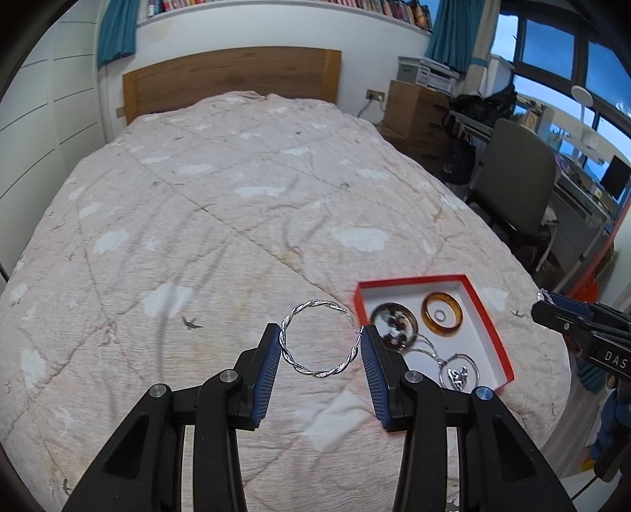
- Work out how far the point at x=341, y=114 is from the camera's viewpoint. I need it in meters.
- 1.099m
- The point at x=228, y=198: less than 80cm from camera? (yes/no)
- Yes
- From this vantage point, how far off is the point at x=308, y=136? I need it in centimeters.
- 88.7cm
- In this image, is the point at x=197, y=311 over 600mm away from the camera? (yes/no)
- No
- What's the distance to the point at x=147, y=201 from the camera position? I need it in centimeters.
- 48.3cm
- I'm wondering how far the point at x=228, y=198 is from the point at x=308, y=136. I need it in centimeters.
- 55.5cm
